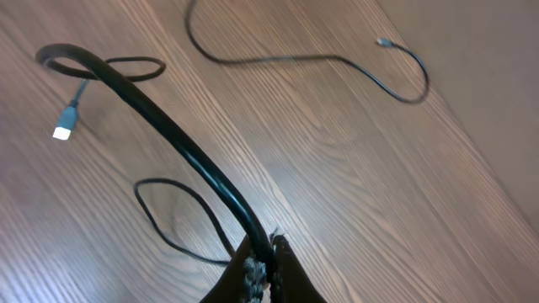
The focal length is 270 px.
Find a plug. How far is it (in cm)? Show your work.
Position in the image: (66, 123)
Endpoints: (60, 139), (72, 106)
Size in pixels = sqrt((72 - 60)^2 + (139 - 106)^2) = 35 px
Real size: about 4.7 cm
Distance = focal length * real size / size in pixels = 270 * 4.7 / 35 = 36.3 cm
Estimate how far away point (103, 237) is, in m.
0.350
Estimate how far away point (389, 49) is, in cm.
51.7
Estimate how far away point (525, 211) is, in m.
0.538
